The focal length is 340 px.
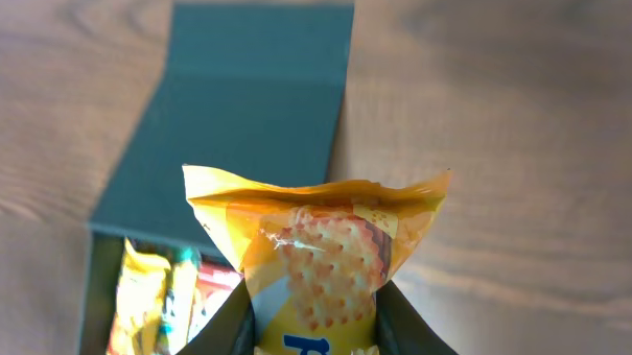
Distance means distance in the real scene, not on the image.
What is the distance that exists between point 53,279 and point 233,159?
0.295 metres

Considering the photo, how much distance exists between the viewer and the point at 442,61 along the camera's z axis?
12.14 inches

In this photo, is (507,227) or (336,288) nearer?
(336,288)

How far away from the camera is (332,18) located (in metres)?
0.327

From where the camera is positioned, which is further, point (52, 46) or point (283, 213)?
point (52, 46)

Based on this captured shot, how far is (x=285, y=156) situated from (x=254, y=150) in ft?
0.099

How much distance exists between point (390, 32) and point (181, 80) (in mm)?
219

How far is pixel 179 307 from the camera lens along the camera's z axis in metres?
0.309

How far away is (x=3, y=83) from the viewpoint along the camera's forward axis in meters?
0.414

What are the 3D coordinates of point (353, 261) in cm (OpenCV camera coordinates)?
(0.8, 1.7, 7.0)

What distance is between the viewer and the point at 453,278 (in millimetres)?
308

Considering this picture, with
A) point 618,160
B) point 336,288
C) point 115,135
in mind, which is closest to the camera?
point 336,288

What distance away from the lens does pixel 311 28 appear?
1.087 ft

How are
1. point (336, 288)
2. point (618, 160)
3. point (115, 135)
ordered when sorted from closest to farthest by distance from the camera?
point (336, 288) → point (618, 160) → point (115, 135)

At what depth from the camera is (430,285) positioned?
0.312 metres

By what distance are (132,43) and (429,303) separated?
0.416 meters

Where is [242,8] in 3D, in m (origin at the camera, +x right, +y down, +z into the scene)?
(-0.076, -0.175, 0.346)

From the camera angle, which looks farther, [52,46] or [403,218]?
[52,46]

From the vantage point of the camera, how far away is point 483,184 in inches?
11.91

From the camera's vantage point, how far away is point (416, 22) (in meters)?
0.313

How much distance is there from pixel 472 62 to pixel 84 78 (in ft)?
1.385

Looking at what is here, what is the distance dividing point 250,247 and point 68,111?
0.434m

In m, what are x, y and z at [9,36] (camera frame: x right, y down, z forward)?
(-0.383, -0.177, 0.411)
